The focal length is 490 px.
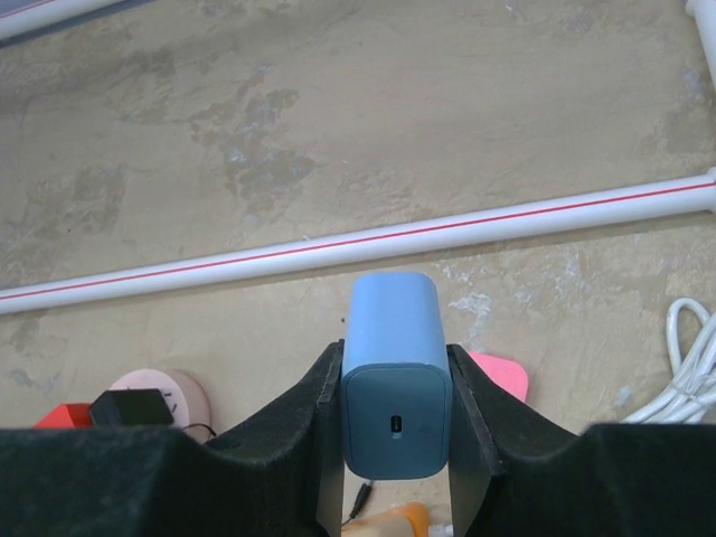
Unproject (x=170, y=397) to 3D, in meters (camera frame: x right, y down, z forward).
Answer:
(-0.156, 0.108, 0.421)

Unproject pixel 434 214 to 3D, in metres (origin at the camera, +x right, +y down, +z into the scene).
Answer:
(0.066, -0.046, 0.411)

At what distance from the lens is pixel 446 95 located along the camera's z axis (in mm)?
438

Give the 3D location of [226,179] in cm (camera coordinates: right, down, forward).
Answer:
(-13.0, -8.9, 50.1)

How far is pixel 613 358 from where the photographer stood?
0.332 m

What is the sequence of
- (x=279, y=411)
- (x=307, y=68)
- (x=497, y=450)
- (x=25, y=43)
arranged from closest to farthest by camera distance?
(x=497, y=450) < (x=279, y=411) < (x=307, y=68) < (x=25, y=43)

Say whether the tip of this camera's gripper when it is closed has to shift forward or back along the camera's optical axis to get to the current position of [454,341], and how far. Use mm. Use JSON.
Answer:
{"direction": "forward", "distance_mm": 230}

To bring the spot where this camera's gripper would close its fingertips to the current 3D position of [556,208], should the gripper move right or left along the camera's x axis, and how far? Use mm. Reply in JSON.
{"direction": "right", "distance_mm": 135}

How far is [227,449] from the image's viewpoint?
0.075 meters

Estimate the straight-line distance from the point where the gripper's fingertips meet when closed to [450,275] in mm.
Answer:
253

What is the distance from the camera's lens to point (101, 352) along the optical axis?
49.8 centimetres

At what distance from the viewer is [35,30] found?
681 millimetres

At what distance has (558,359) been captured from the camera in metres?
0.345

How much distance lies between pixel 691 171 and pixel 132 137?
553mm

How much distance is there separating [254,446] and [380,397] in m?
0.044

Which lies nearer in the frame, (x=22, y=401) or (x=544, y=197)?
(x=544, y=197)

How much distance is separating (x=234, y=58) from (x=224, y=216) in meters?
0.185

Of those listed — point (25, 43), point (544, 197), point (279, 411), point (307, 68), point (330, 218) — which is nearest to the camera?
point (279, 411)

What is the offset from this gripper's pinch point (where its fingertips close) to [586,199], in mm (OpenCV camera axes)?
(155, -79, 195)

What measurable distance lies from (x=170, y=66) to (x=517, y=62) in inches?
15.23

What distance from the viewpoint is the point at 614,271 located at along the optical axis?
0.347 m

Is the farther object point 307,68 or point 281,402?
point 307,68

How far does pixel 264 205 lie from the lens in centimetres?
47.6

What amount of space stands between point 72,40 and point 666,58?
681 mm

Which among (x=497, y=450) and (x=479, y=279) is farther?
(x=479, y=279)

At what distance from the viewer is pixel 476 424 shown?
8.5 centimetres
